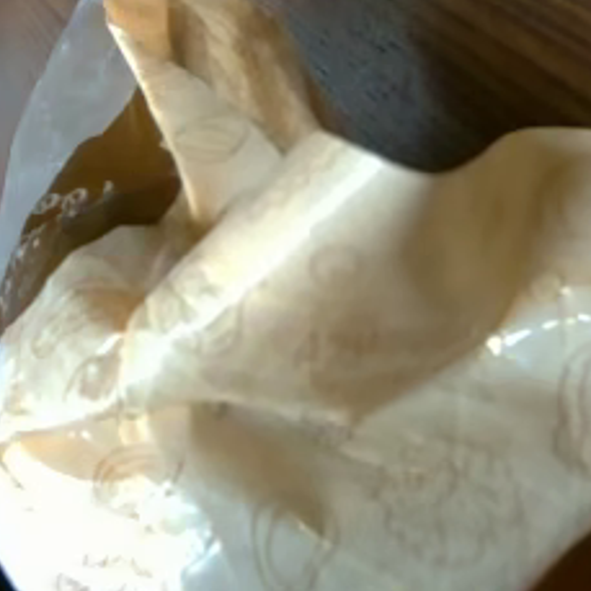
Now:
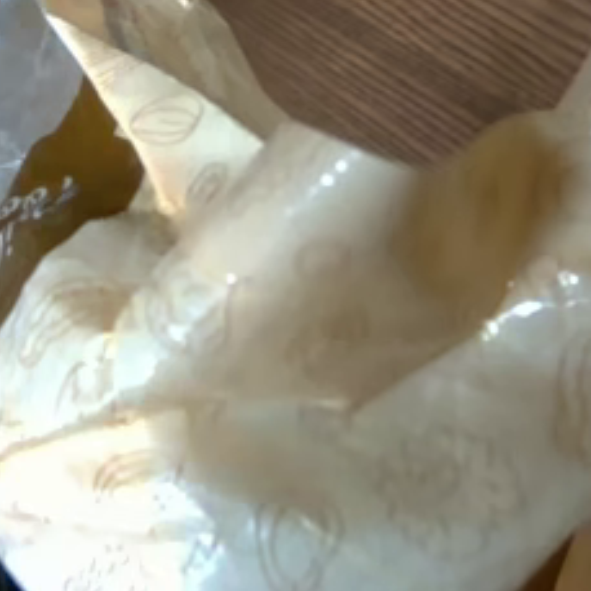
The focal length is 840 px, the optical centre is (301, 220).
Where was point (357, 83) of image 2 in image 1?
out of view
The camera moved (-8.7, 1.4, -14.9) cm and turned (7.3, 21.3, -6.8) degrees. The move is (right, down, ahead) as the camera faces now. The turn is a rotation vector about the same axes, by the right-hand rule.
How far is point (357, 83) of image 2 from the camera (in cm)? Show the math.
Match in image 1: out of view, so can't triangulate
Depth ≈ 32.9 cm
